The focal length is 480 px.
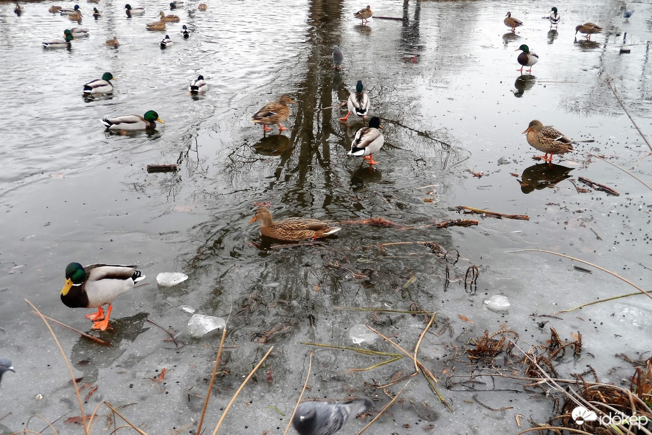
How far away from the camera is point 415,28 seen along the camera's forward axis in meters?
18.0

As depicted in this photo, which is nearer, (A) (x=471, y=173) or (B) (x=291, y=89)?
(A) (x=471, y=173)

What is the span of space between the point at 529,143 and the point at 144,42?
12723mm

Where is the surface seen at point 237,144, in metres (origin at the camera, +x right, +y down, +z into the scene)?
(-1.47, -1.20, 7.98)

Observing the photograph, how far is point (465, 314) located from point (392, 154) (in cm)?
382

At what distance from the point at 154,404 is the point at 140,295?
1.43 meters

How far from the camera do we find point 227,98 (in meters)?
10.1

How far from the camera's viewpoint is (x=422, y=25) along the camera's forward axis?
728 inches

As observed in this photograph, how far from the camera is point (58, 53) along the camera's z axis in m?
13.8

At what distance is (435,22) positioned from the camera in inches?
759

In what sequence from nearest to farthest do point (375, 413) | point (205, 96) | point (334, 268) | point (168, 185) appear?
point (375, 413)
point (334, 268)
point (168, 185)
point (205, 96)

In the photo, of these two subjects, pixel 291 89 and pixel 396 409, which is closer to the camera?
pixel 396 409

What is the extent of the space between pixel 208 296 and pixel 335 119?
5439mm

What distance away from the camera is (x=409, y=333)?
4137 mm

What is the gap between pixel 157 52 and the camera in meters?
14.1

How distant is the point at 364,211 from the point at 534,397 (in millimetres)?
3093

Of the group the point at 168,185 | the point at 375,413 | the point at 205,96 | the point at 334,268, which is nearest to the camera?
the point at 375,413

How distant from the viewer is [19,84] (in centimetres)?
1086

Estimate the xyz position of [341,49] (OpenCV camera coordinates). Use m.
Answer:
(0.48, -5.08, 14.57)

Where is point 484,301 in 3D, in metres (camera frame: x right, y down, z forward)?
(1.49, 0.79, 4.52)

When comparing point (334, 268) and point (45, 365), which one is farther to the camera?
point (334, 268)

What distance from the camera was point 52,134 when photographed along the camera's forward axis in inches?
325

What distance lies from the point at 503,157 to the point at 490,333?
4304 millimetres
